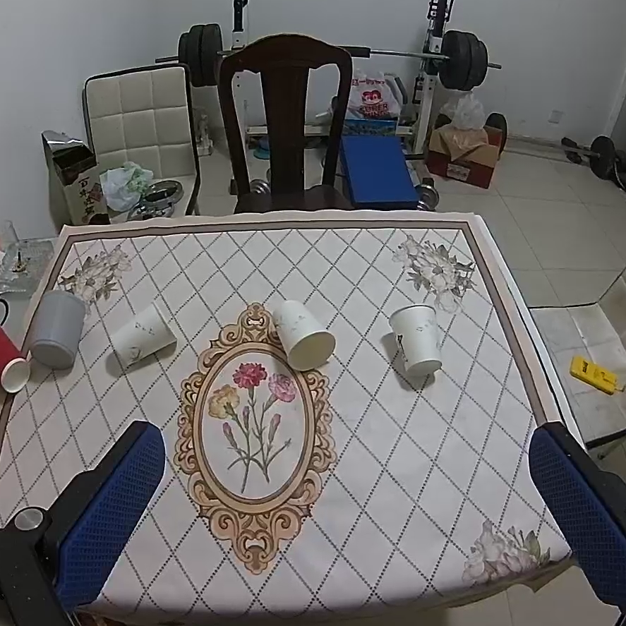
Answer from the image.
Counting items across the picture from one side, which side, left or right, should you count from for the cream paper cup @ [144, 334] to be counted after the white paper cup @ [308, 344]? Right.
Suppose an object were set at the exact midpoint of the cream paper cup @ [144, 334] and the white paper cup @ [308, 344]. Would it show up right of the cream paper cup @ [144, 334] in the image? Yes.
